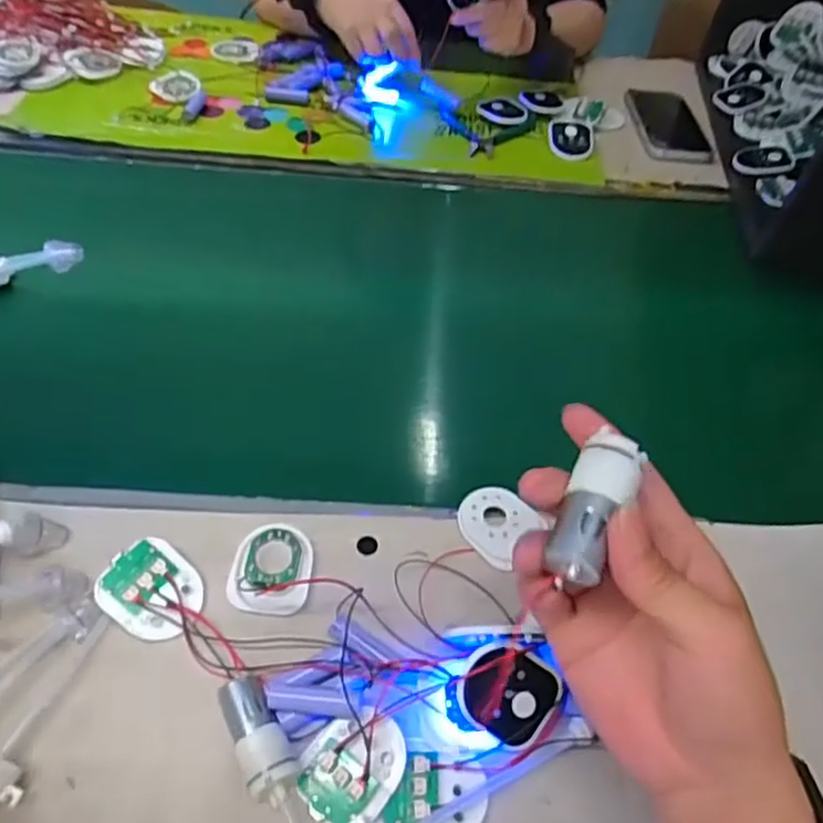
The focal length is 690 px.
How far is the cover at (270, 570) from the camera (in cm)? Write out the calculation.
Opposite edges: (271, 523), (271, 615)
True span ~ 5.7 cm
Span in the image = 615 - 523 = 92 px
Distance = focal length * true span / span in the image = 690 * 5.7 / 92 = 42.8 cm
